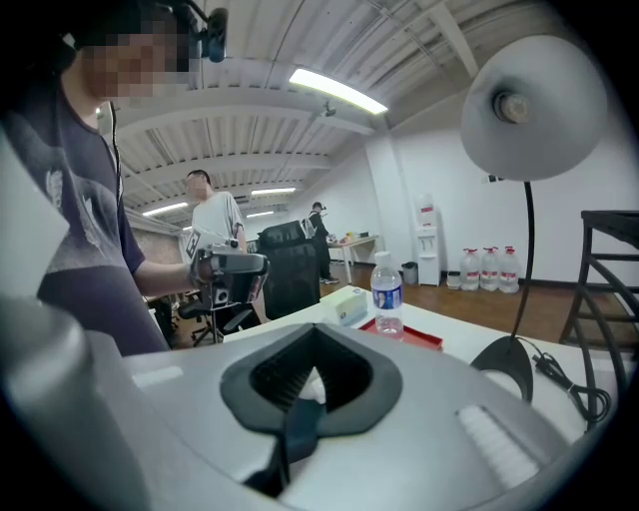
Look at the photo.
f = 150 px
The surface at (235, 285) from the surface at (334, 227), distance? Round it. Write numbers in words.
Three hundred eighty-seven centimetres
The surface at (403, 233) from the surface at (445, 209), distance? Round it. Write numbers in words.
Seventy-seven centimetres
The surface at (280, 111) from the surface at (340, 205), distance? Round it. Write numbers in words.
Two hundred fifty-eight centimetres
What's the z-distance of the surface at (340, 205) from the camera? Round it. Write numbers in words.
Three hundred sixty-four centimetres
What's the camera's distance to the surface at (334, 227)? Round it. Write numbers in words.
Four hundred one centimetres
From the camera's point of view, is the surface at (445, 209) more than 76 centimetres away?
Yes
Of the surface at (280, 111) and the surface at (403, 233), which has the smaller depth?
The surface at (280, 111)
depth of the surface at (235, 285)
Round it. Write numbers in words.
Twenty-five centimetres
